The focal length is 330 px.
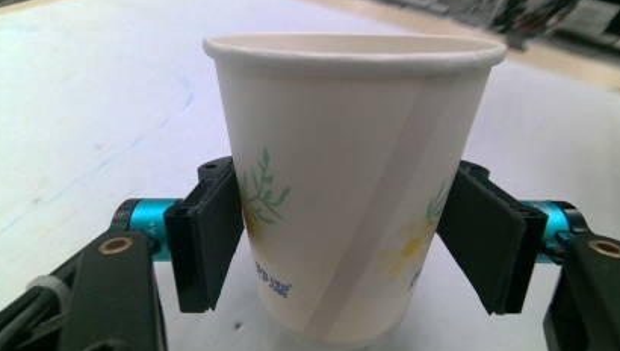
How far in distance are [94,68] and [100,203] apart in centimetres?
12.4

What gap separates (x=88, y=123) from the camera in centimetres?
18.1

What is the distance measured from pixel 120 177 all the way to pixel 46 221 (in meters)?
0.03

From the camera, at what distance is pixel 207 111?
0.20m

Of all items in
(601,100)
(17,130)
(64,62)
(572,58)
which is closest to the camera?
(17,130)

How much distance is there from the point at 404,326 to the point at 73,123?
19.5 centimetres

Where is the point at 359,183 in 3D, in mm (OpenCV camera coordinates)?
(9, 2, 62)

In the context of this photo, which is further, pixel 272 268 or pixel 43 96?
pixel 43 96

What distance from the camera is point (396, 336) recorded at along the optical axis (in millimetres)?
117

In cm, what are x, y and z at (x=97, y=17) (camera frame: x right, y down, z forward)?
(-17.9, -13.3, 27.5)

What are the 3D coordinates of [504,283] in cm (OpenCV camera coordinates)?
(4.0, 2.2, 6.7)

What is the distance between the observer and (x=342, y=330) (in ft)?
0.29

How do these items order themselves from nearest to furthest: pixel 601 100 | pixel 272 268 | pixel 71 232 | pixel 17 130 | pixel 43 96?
pixel 272 268 < pixel 71 232 < pixel 17 130 < pixel 43 96 < pixel 601 100

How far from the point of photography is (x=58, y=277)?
6.3 cm

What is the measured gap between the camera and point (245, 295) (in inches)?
4.81

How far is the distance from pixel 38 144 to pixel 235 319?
0.459 ft

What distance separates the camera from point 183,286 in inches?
2.89

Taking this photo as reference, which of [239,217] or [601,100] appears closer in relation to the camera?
[239,217]

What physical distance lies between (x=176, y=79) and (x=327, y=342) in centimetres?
19.3

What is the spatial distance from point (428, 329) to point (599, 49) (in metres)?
2.84

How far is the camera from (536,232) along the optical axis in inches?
2.47

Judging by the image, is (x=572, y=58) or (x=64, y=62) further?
(x=572, y=58)

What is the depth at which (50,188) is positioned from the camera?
5.82 inches
